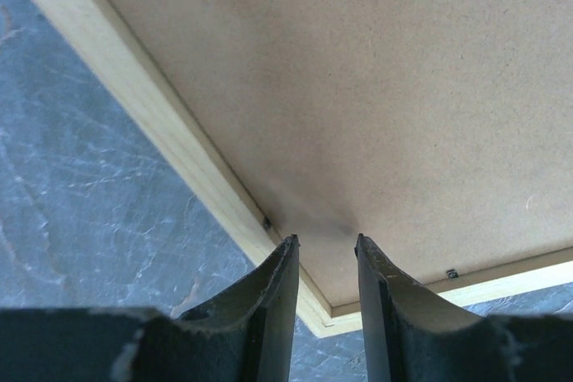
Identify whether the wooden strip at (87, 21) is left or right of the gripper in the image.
Left.

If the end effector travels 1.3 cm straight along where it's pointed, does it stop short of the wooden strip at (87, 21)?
Yes.

